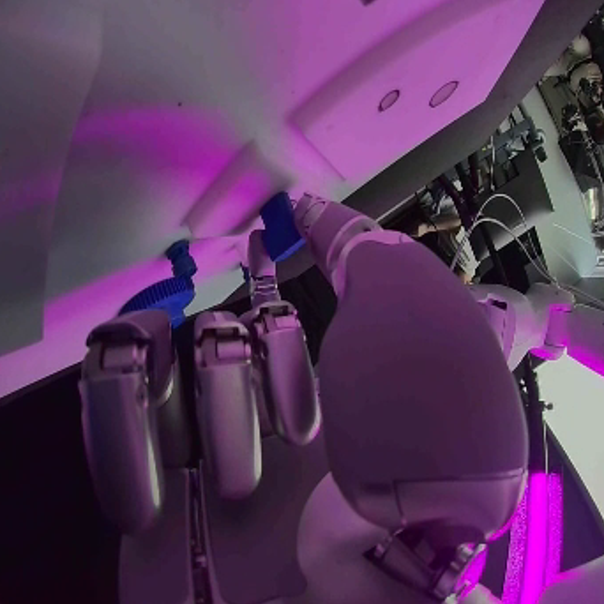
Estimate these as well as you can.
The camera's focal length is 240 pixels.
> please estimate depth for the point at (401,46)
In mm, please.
66 mm
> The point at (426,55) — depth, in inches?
2.8 in
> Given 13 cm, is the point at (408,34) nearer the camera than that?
Yes
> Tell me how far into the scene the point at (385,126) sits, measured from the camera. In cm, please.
11.8 cm
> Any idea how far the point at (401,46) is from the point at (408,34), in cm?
0.5 cm
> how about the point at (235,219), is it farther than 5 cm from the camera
Yes
